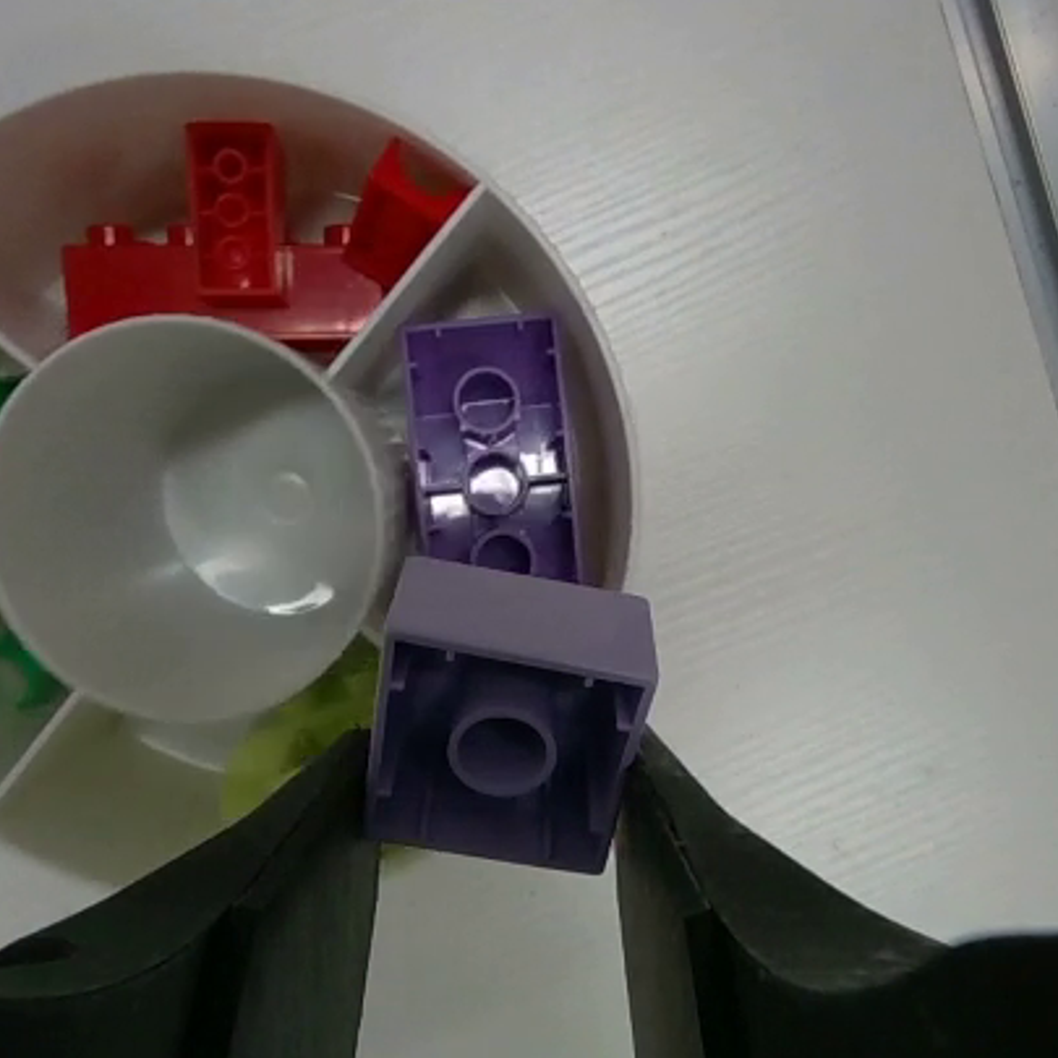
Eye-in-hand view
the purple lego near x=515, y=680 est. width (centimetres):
3.3
